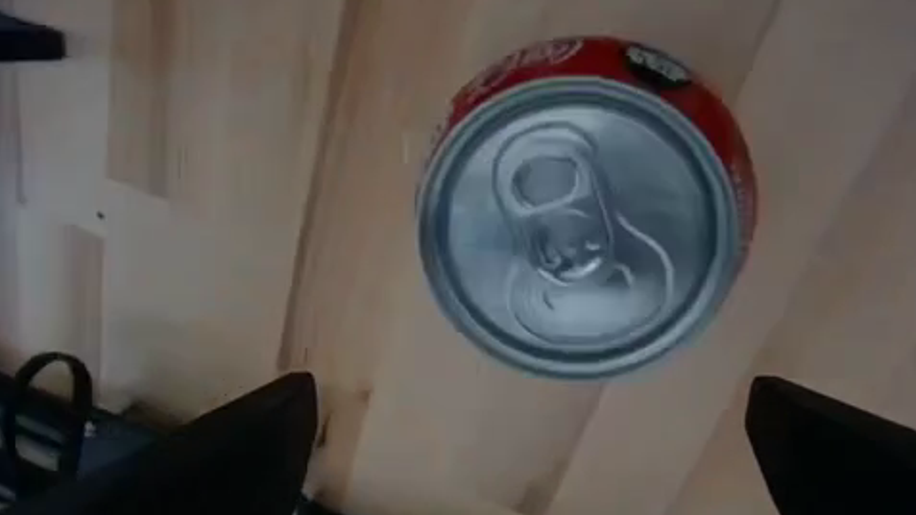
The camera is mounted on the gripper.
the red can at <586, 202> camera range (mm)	102
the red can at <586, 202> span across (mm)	56
